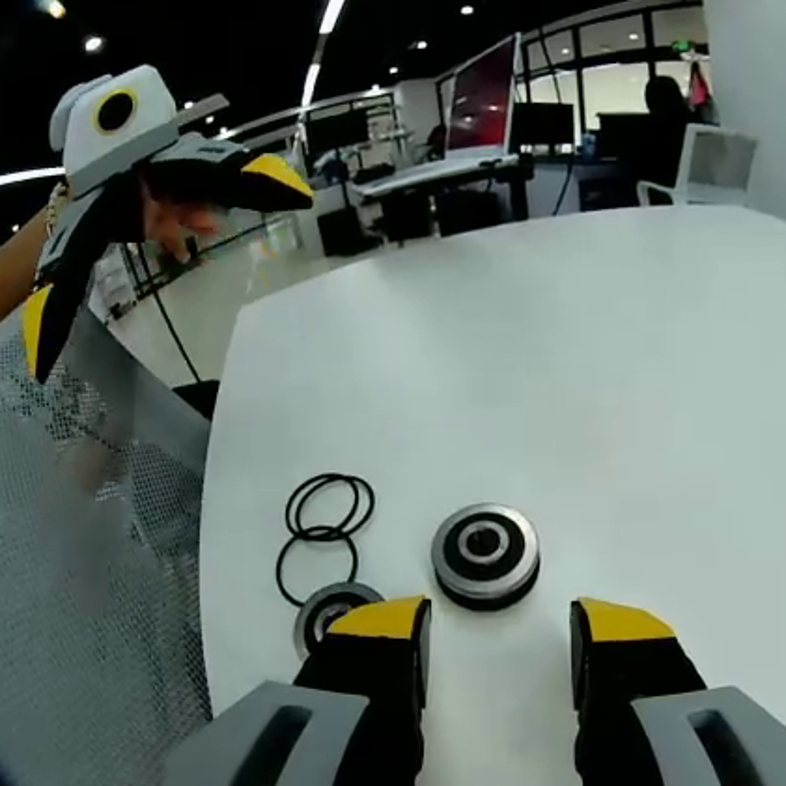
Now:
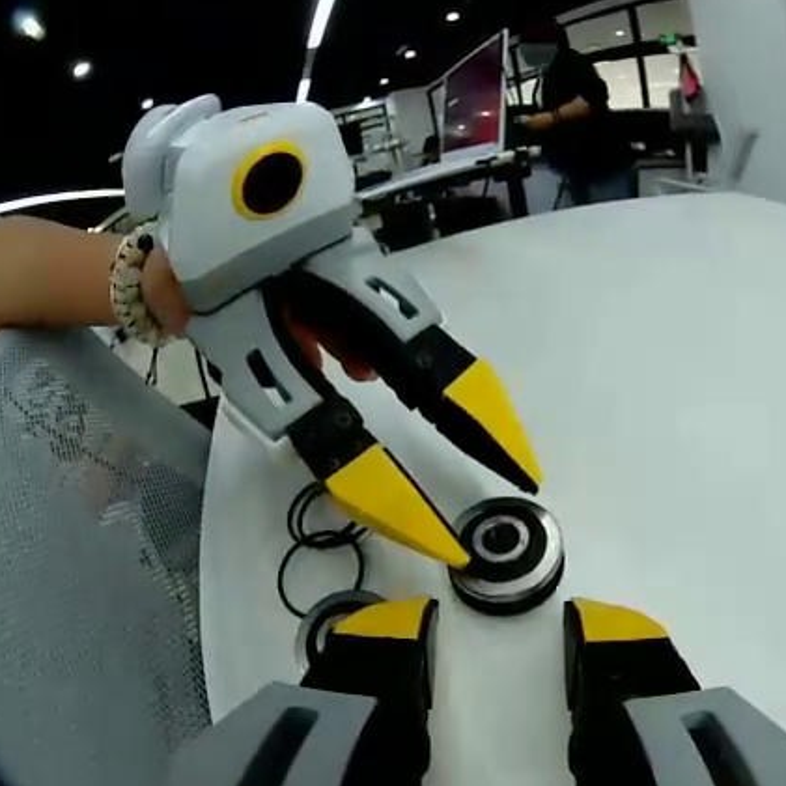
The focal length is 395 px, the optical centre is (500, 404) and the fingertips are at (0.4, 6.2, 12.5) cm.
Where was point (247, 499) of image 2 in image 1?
[245, 491]
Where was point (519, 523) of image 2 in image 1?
[500, 529]
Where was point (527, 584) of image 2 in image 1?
[506, 583]
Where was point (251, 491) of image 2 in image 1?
[249, 484]
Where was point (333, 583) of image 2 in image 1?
[328, 575]
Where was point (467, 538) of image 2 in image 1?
[453, 540]
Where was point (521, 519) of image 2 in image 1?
[502, 525]
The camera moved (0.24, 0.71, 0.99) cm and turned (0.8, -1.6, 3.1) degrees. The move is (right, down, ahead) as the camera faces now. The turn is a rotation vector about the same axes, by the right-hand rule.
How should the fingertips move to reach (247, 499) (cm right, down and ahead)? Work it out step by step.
Match in image 1: (245, 491)
Lens distortion: significant, but it mostly cancels in the depth
With the camera's turn undone = (245, 491) rotated by (-0.8, 1.6, -3.1) degrees = (265, 508)
Parallax in x = 265 - 247 = 18 px
Pixels from centre = 265 - 500 = -235 px
Depth = (focal length * move right - pixels from centre * move ahead) / parallax = (395 * 0.24 - (-235) * 0.99) / 18 = (94.8 - (-232.65)) / 18 = 327.45 / 18 = 18.2 cm
Right of the camera: about -14.0 cm
Down from the camera: about 5.2 cm
Offset = (right, down, depth) - fingertips = (-14.0, 5.2, 18.2) - (0.4, 6.2, 12.5) = (-14.4, -1.0, 5.7) cm
If I closed now, would that point be between the fingertips? no
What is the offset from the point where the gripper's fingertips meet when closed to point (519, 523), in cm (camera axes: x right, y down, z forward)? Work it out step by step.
Match in image 1: (500, 529)
Lens distortion: too large to triangulate
Depth by eye: about 13.3 cm
Right of the camera = (x - centre x) * depth / focal length = (519 - 500) * 13.3 / 395 = 0.6 cm
Down from the camera = (y - centre y) * depth / focal length = (523 - 404) * 13.3 / 395 = 4.0 cm
Offset = (right, down, depth) - fingertips = (0.6, 4.0, 13.3) - (0.4, 6.2, 12.5) = (0.2, -2.2, 0.8) cm
If I closed now, would that point be between the fingertips? no
